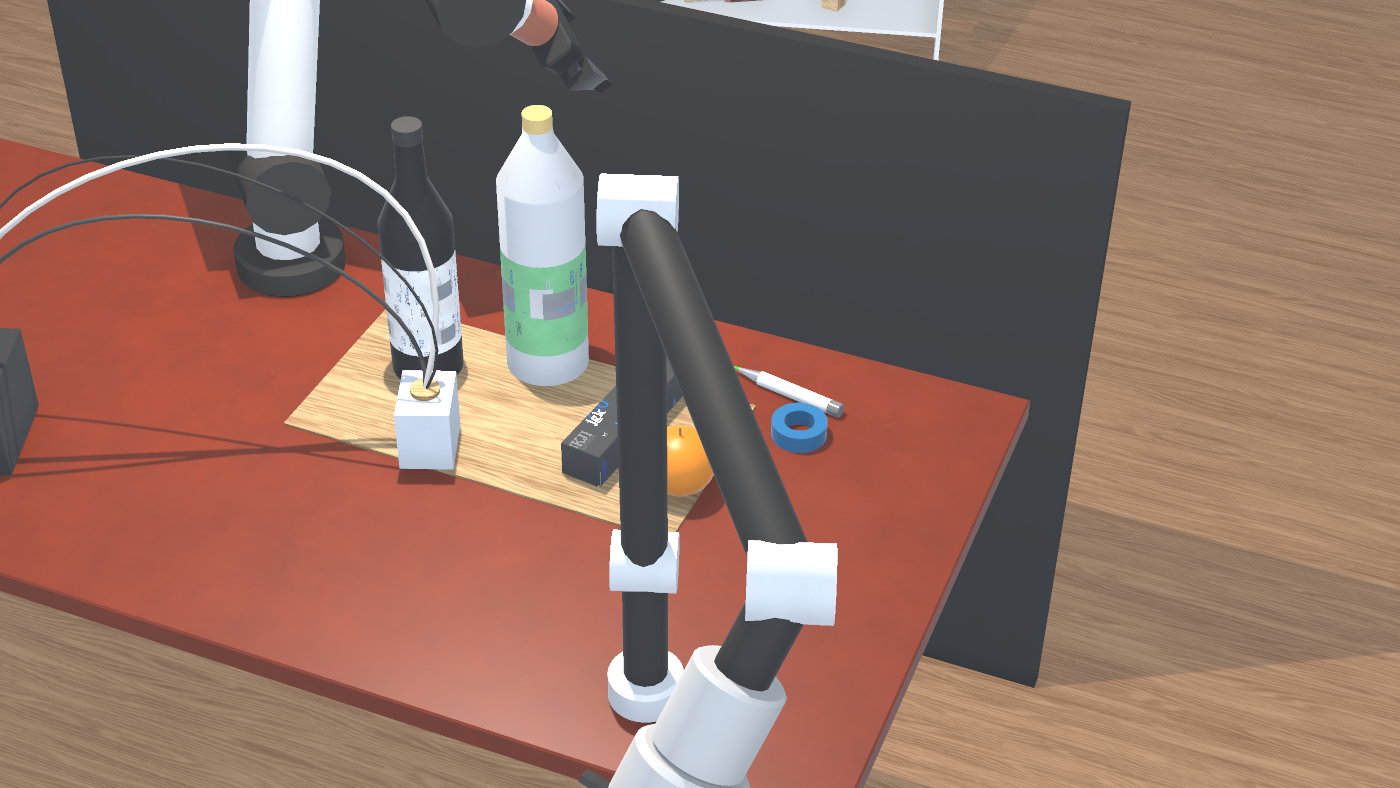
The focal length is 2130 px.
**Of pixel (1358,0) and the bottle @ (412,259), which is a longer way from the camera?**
Pixel (1358,0).

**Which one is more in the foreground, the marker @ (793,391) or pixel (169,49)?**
The marker @ (793,391).

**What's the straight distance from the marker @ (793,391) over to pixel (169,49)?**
3.6 feet.

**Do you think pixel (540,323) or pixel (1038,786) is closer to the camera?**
Pixel (540,323).

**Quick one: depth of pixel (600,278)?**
9.1 feet.

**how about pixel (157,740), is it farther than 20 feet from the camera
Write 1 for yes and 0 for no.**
0

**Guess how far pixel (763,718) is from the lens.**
4.4 feet.

